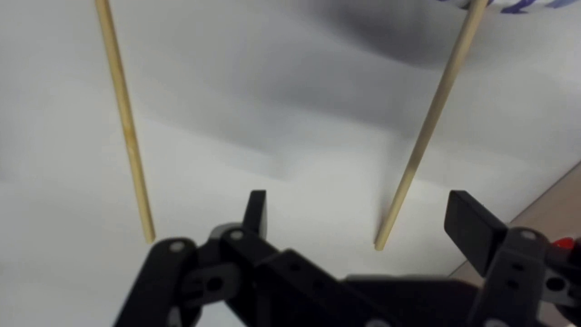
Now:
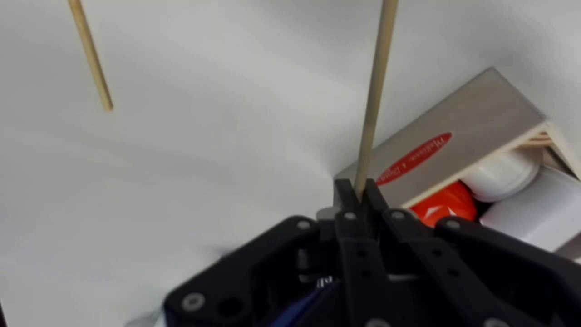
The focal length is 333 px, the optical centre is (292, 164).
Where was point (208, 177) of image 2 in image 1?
hidden
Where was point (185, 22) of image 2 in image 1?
[244, 141]
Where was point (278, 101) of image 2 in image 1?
[345, 216]
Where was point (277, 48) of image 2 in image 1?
[342, 158]
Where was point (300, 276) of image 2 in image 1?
on the gripper
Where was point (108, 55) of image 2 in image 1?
[161, 182]
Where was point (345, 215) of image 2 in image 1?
on the gripper
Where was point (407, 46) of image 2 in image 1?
[491, 142]
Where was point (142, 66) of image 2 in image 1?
[195, 191]
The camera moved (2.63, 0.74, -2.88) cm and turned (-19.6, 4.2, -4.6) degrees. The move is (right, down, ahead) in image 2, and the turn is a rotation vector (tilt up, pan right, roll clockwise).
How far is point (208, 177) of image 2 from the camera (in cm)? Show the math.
Same point in image 1: hidden, so can't triangulate
Estimated depth ≈ 27.3 cm
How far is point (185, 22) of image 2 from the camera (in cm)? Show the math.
Same point in image 1: (244, 141)
Lens distortion: small
Corrected for the turn = (244, 141) rotated by (19.6, -4.2, 4.6) degrees = (220, 12)
Disparity in x = 220 - 185 = 35 px
Pixels from centre = 220 - 292 = -72 px
Depth = (focal length * move right - pixels from centre * move ahead) / disparity = (333 * 2.63 - (-72) * (-2.88)) / 35 = (875.79 - 207.36) / 35 = 668.43 / 35 = 19.1 cm
